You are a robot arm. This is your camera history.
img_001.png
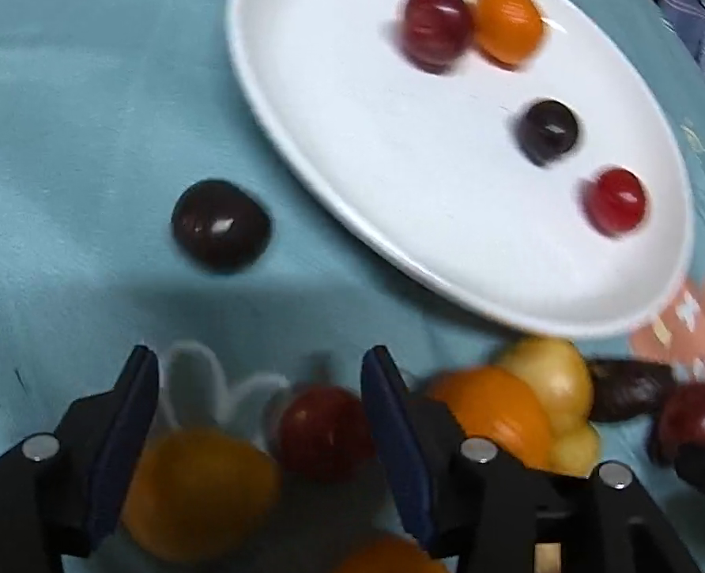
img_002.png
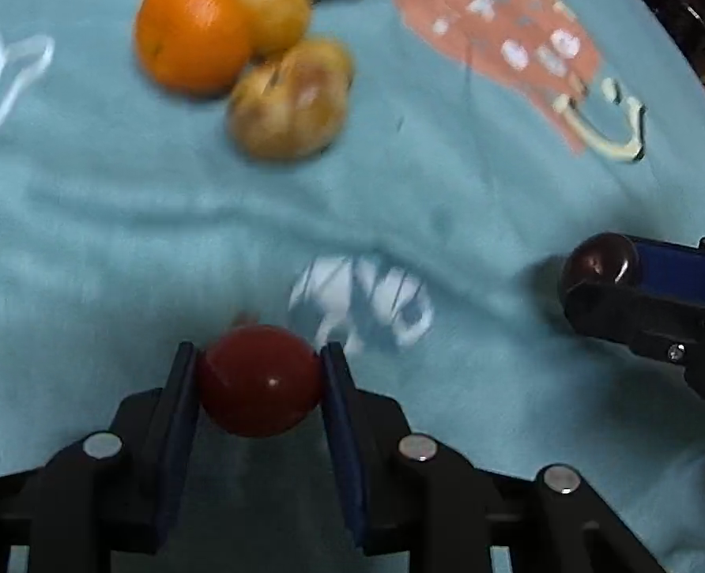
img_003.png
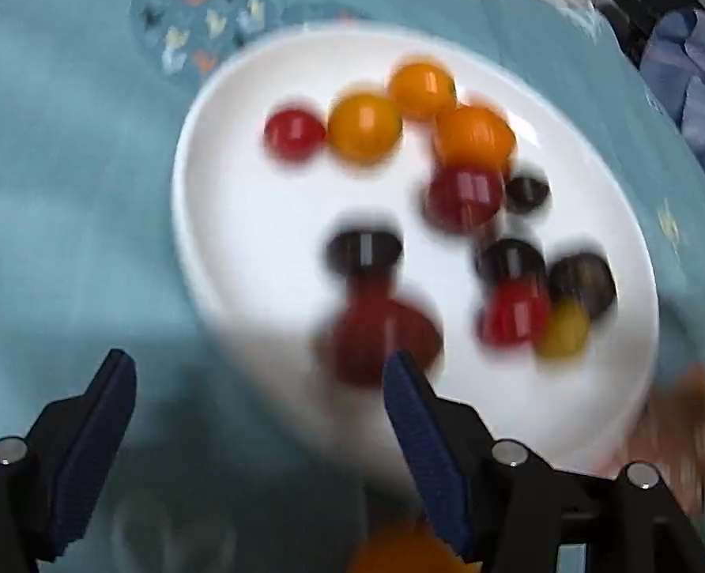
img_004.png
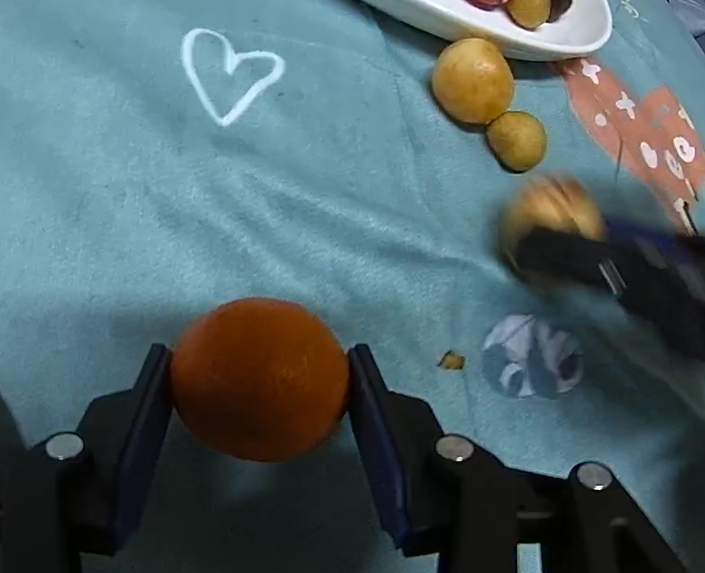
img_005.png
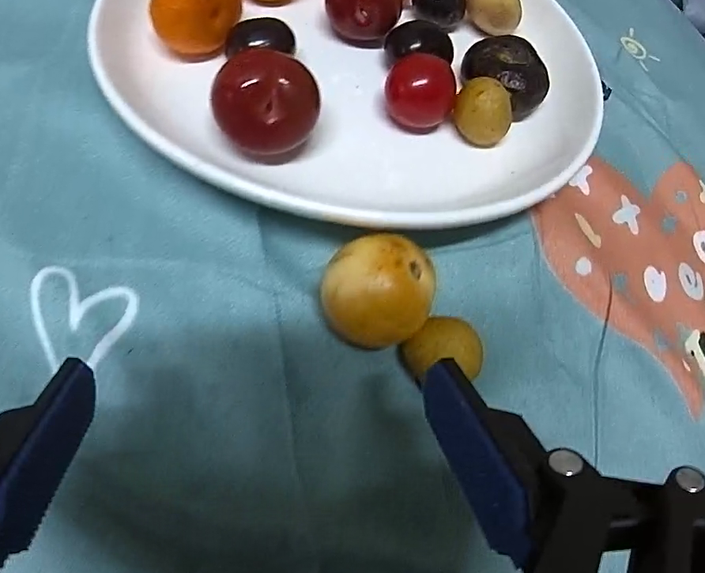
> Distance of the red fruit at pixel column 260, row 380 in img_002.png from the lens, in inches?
Approx. 4.2 inches
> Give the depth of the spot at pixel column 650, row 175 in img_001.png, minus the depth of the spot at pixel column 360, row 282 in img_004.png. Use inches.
3.0 inches
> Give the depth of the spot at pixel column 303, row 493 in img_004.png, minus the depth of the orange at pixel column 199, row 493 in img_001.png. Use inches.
1.1 inches
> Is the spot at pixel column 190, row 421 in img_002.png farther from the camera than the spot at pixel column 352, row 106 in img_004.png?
No
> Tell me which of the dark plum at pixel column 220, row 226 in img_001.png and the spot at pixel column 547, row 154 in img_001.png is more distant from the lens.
The spot at pixel column 547, row 154 in img_001.png
